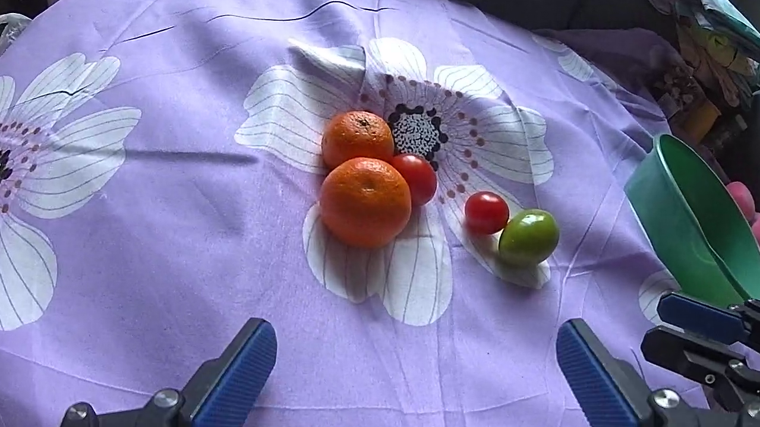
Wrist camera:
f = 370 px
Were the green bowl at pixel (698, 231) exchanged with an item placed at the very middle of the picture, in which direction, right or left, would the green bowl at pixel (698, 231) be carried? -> left
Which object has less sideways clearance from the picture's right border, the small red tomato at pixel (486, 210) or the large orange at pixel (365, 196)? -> the small red tomato
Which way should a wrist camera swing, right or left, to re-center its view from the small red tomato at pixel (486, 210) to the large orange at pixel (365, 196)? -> left
